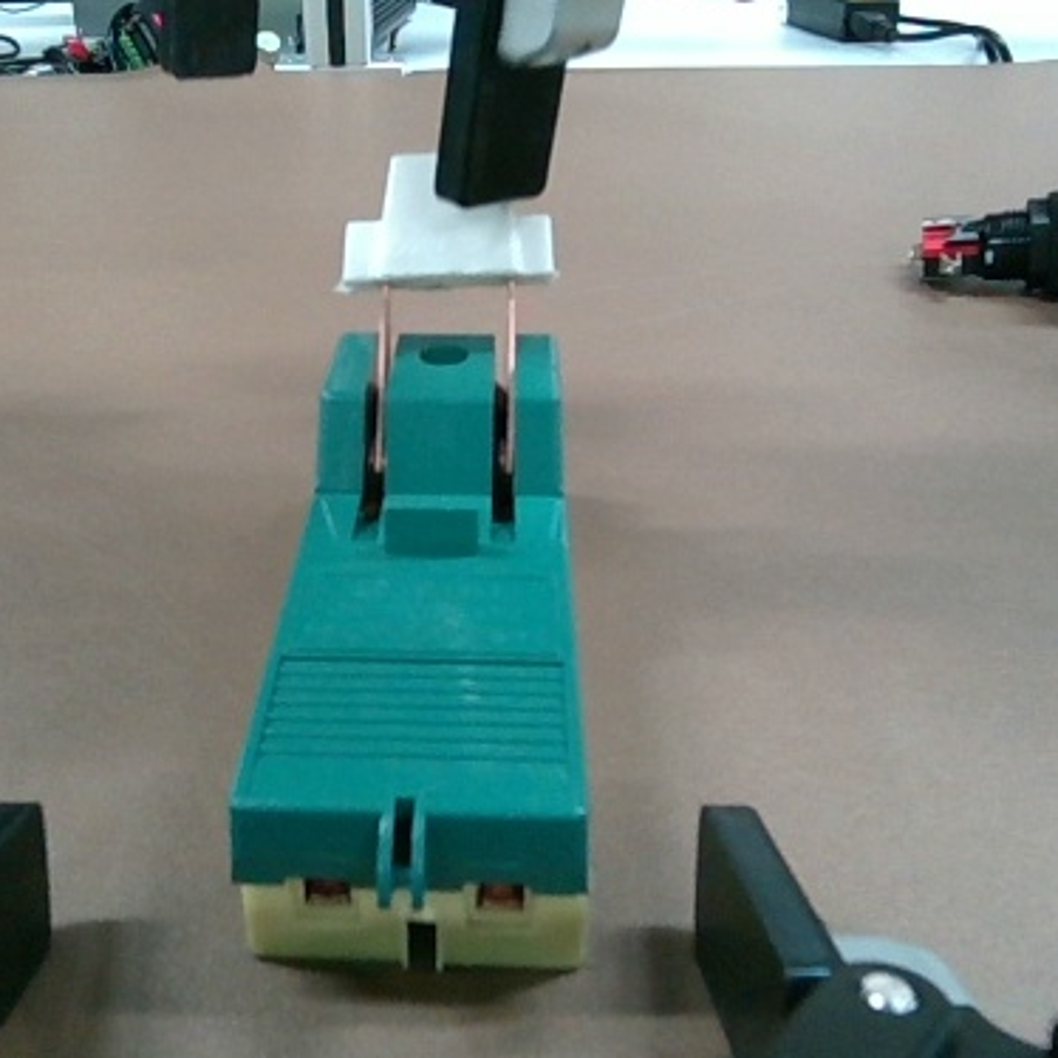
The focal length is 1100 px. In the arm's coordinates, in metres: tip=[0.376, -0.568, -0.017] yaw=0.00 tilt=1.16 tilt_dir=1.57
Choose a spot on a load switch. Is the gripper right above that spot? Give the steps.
Load switch: pixel (414, 702)
Spot straight below the gripper: (375, 870)
Error right in the picture ≈ 0.007 m
Error up in the picture ≈ -0.005 m (measured parallel to the ground, though from here the point appears above the landing spot)
Picture right, in the arm's axes = (cos(yaw), sin(yaw)) = (cos(0.00), sin(0.00)) = (1.000, 0.000)
Picture up, in the arm's axes = (-sin(yaw), cos(yaw)) = (0.000, 1.000)
Move = error right × picture right + error up × picture up = 0.007 × (1.000, 0.000) + (-0.005) × (0.000, 1.000) = (0.007, -0.005) m
Goal = tip + move = (0.376, -0.568) + (0.007, -0.005) = (0.383, -0.573) m
Distance to move = √(0.007² + (-0.005)²) = 0.009 m
Lined up (within 0.02 m)? 0.009 < 0.02, so yes
